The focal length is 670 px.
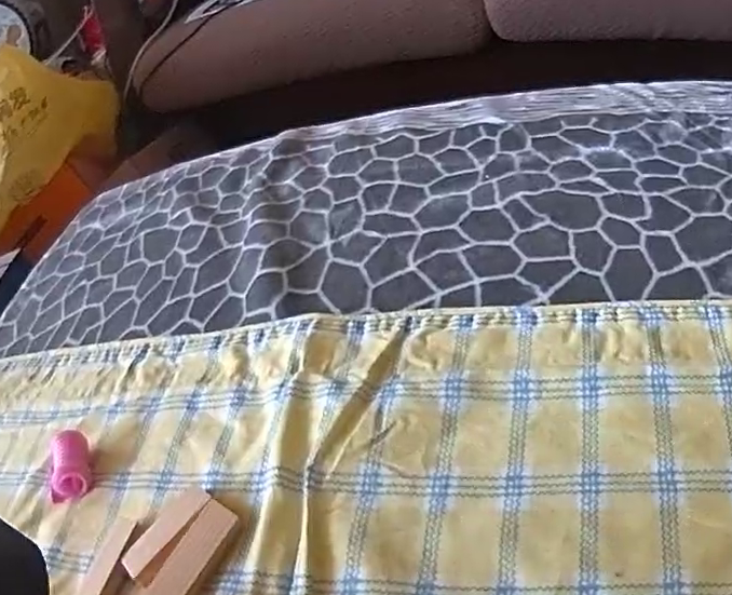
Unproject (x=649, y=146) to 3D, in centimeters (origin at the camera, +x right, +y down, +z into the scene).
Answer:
(17.2, -10.3, 39.0)

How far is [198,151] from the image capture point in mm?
1109

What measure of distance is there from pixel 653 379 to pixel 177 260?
12.79 inches

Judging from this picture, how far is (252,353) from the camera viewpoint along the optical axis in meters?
0.347

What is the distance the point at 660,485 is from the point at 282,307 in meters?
0.220

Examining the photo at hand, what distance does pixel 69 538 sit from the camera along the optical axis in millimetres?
296

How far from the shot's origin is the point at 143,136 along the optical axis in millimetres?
1131

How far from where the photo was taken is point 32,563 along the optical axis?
0.109m

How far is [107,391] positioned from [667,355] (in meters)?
0.303

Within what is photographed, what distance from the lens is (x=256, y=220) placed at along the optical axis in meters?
0.439

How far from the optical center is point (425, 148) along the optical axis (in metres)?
0.460

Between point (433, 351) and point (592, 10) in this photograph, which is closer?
point (433, 351)

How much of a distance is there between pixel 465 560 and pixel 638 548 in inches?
2.46

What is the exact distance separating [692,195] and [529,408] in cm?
17.5

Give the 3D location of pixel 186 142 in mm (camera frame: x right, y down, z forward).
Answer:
(-312, -271, 1092)

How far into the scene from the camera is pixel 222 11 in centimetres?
104.2

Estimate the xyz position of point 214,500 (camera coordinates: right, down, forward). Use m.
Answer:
(-0.068, 0.083, 0.272)

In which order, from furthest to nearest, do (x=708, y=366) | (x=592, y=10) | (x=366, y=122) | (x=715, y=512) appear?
1. (x=592, y=10)
2. (x=366, y=122)
3. (x=708, y=366)
4. (x=715, y=512)

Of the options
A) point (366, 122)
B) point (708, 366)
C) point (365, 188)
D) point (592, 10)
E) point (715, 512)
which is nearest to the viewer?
point (715, 512)

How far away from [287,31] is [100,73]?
41.1 cm

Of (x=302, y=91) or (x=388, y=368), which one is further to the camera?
(x=302, y=91)

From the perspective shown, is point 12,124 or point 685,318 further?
point 12,124

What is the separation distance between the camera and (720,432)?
226mm
